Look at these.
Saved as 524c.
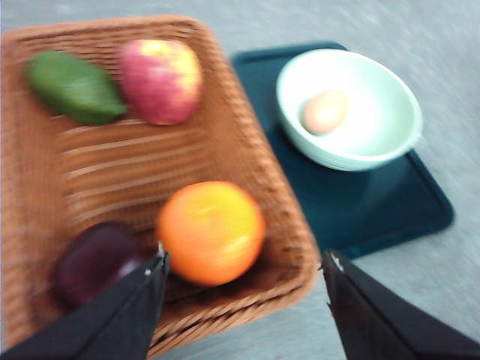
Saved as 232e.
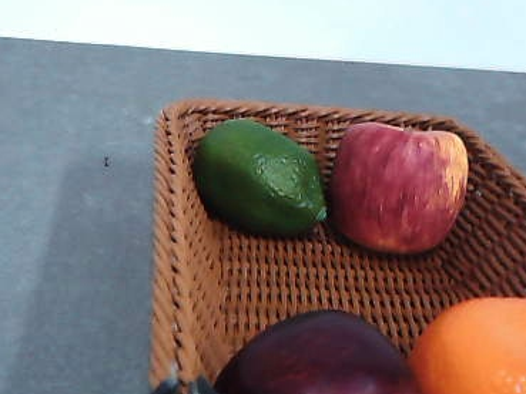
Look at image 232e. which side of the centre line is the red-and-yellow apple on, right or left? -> right
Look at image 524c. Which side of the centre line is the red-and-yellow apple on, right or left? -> left
